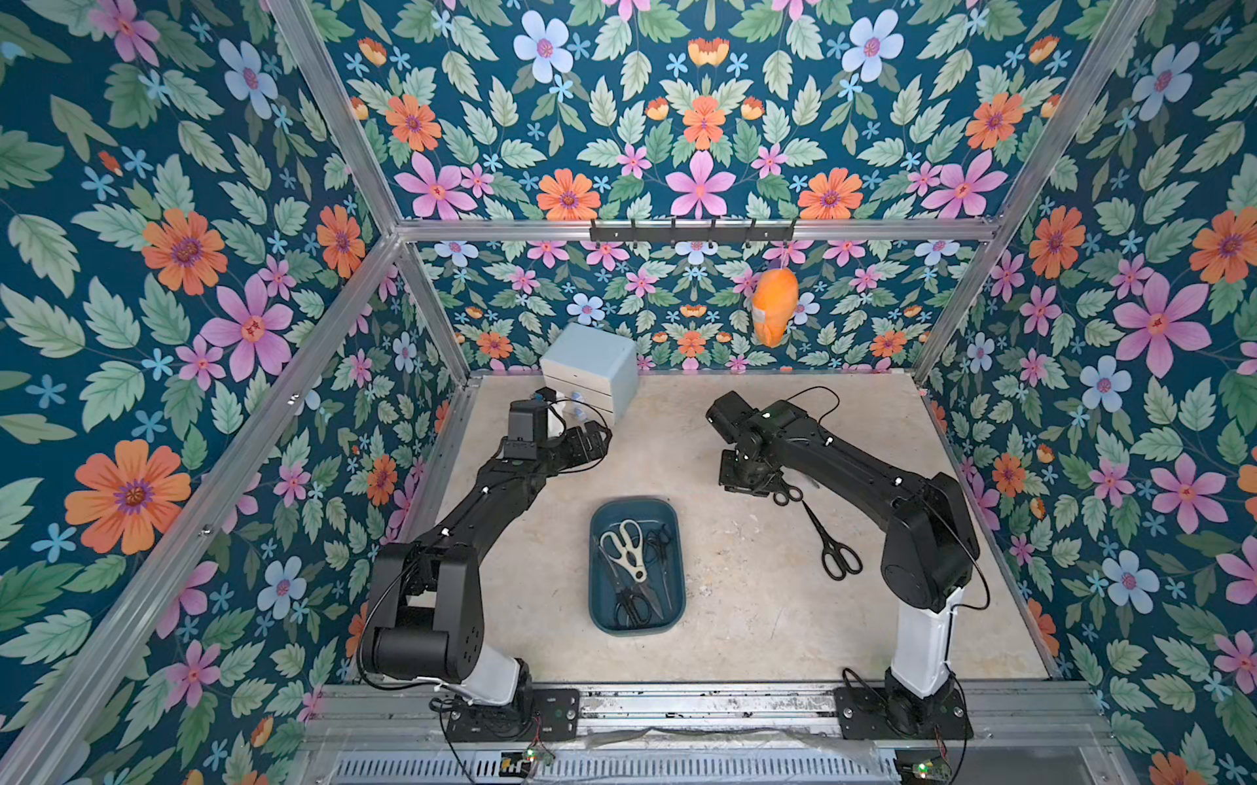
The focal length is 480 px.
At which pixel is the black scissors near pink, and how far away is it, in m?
(661, 537), 0.934 m
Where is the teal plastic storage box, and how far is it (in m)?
(603, 513), 0.910 m
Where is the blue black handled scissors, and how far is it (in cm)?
(626, 610), 84.6 cm
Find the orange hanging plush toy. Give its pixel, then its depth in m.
(775, 307), 0.988 m
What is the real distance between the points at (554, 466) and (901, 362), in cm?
95.8
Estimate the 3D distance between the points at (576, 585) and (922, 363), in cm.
98.6
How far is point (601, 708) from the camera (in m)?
0.77
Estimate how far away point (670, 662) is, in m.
0.81
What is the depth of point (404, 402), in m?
1.04
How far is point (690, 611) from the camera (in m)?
0.87
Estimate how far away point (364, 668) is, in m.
0.45
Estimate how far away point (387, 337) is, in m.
0.97
